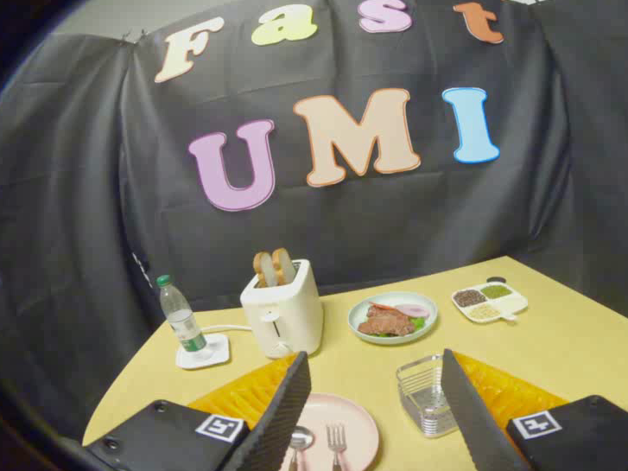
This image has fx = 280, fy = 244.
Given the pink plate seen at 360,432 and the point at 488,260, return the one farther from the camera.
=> point at 488,260
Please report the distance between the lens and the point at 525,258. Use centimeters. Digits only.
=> 77.7
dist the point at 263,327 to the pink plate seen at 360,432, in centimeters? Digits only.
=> 28.8
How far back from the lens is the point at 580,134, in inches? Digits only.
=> 23.3
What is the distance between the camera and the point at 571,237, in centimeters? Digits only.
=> 69.4
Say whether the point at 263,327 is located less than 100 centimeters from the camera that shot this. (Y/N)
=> Y
